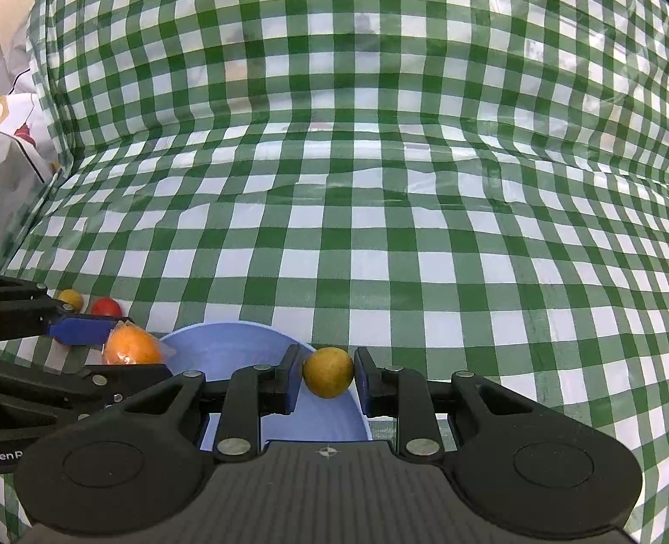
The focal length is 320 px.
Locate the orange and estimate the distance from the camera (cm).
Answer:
[132,345], 14.5 cm

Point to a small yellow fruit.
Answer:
[71, 299]

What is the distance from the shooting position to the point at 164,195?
1.138 feet

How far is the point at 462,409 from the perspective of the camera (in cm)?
7.5

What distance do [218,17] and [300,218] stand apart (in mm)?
318

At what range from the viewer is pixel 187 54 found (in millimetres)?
348

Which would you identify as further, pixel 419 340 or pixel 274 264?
pixel 274 264

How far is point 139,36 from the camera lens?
0.31 meters

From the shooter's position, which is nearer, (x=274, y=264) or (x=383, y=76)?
(x=274, y=264)

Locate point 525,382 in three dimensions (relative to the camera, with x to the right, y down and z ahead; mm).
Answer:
(155, 88, 215)

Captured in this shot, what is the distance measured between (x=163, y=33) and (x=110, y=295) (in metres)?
0.37

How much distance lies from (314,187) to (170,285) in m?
0.18

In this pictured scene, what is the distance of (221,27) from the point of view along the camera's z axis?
32.4 cm

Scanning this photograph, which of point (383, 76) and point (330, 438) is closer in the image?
point (330, 438)

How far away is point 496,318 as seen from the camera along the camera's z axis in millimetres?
249

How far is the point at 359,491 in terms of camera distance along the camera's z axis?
4.5 centimetres

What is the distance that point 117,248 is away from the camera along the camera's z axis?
0.30 meters

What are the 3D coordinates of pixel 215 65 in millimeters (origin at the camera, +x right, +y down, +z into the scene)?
(-169, -297, 368)

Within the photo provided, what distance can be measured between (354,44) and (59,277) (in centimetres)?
47.6
